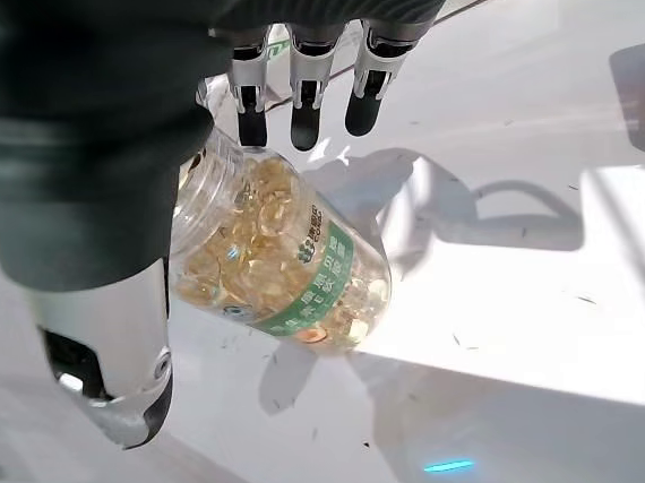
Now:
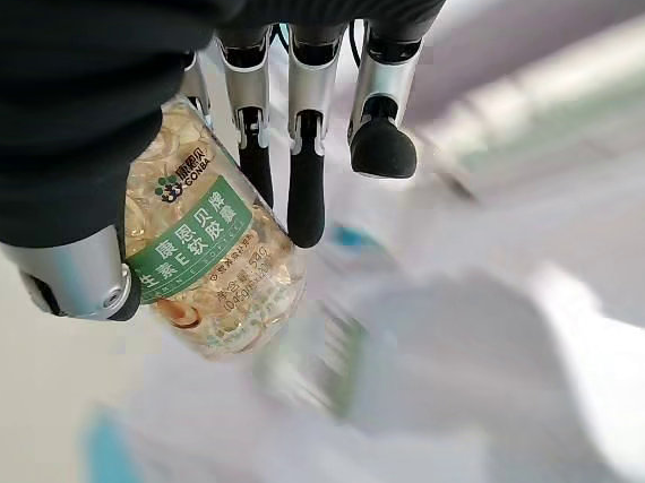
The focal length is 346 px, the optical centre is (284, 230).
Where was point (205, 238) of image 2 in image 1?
moved
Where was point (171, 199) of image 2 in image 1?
moved
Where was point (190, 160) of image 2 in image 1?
moved
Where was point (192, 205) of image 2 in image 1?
moved
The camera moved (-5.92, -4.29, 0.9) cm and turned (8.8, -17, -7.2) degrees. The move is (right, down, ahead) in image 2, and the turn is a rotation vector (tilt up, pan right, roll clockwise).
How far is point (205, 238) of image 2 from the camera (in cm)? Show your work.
In image 1: it moved, so can't triangulate
Depth by eye ≈ 9.5 cm
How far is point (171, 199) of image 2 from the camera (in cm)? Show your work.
In image 1: it moved, so can't triangulate
Depth by eye ≈ 9.0 cm
